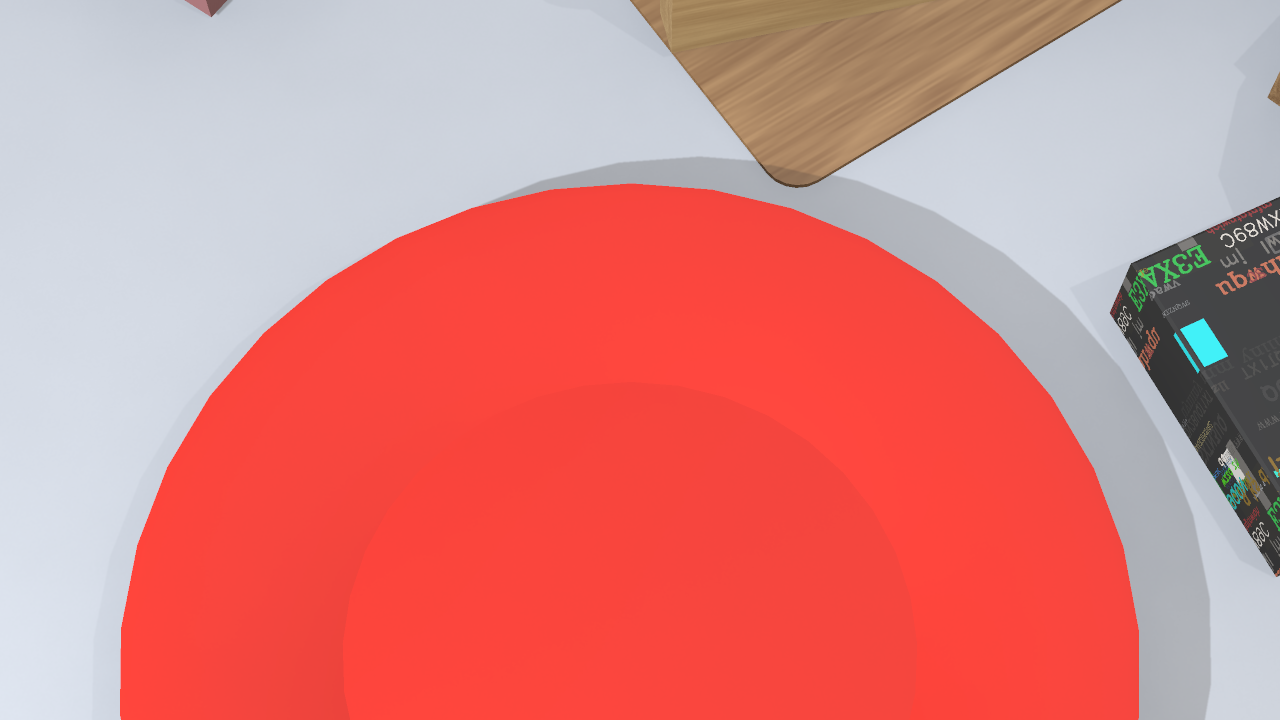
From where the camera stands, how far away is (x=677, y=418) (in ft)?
1.91

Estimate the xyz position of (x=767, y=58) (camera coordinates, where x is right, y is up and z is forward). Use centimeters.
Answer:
(3.6, 8.5, 63.0)

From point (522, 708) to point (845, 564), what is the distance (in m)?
0.09

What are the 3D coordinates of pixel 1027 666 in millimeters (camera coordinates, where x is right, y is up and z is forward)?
(94, -75, 546)

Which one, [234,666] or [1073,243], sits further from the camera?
[1073,243]

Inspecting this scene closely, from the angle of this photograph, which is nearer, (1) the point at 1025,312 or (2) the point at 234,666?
(2) the point at 234,666

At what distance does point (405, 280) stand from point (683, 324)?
74mm

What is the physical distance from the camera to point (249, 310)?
1.965ft

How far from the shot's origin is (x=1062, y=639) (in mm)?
547

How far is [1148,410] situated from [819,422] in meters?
0.09

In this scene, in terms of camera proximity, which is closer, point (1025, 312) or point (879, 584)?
point (879, 584)

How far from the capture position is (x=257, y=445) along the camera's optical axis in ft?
1.86

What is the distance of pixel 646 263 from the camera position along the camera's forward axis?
1.938 feet

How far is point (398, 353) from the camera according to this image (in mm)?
581

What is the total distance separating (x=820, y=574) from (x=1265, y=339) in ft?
0.41

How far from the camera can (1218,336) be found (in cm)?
56.1

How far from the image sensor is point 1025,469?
565 millimetres

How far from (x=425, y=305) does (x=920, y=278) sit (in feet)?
0.42

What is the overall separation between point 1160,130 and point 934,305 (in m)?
0.09

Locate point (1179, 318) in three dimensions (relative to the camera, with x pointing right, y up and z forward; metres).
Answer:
(0.136, 0.010, 0.563)

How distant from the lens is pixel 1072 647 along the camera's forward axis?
0.55 metres
